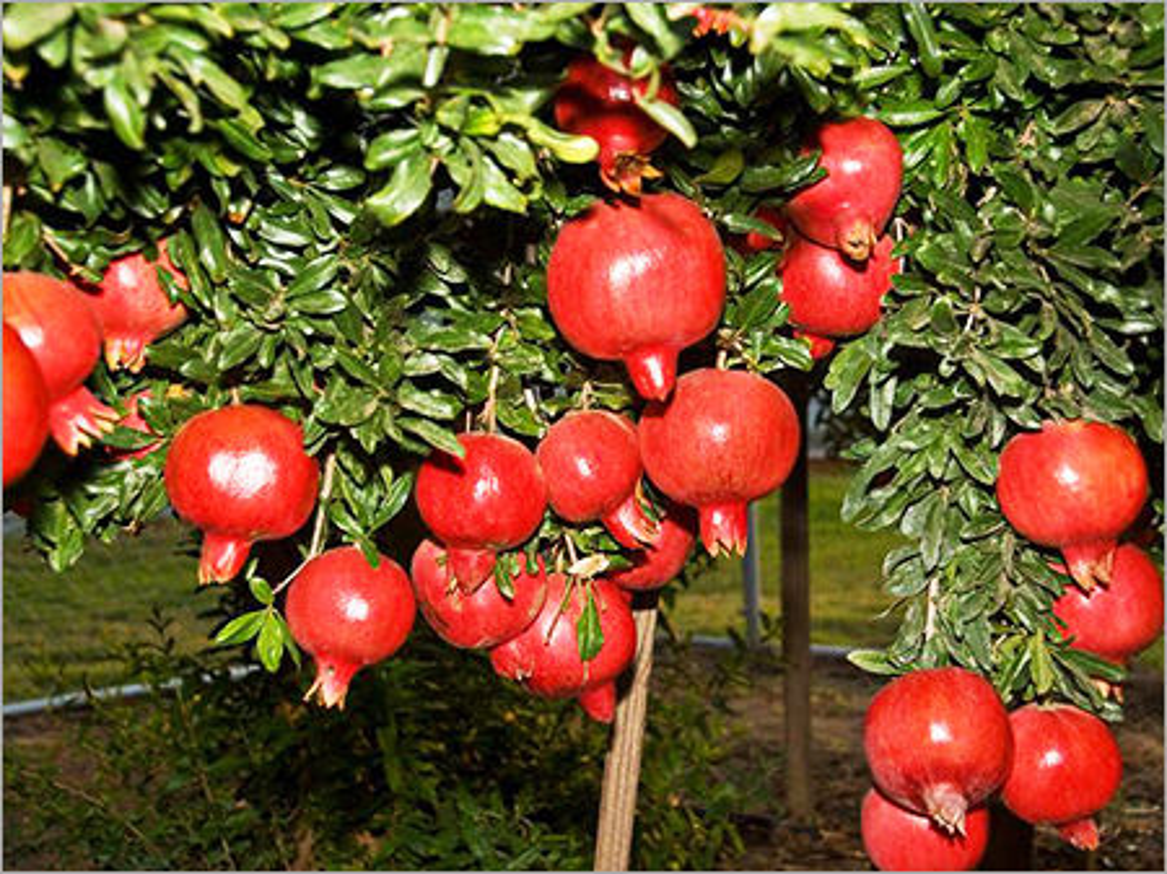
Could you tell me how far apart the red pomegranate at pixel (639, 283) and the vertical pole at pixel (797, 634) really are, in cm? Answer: 327.6 centimetres
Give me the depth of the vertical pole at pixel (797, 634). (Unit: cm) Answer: 428.3 centimetres
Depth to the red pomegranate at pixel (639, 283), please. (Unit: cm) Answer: 106.5 centimetres
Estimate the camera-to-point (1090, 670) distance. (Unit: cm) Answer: 127.7 centimetres
